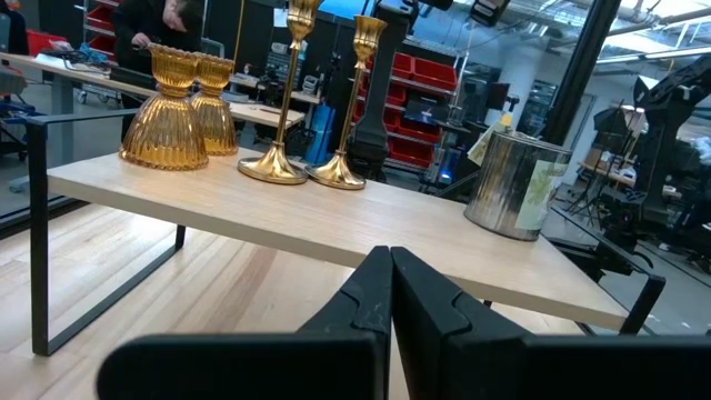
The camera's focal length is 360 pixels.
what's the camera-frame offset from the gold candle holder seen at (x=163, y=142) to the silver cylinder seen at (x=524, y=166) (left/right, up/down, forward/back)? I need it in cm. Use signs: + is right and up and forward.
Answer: [30.7, -1.5, 3.5]
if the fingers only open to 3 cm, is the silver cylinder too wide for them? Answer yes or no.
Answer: yes
